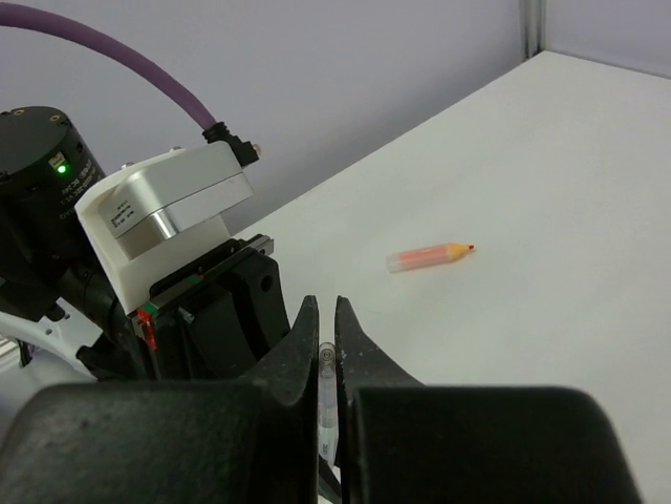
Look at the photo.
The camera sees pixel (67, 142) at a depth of 0.178 m.
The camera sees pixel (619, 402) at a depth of 0.325 m.
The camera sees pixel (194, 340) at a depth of 0.163 m.
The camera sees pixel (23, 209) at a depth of 0.174 m.
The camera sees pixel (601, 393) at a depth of 0.333 m.
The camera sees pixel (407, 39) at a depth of 0.660 m.
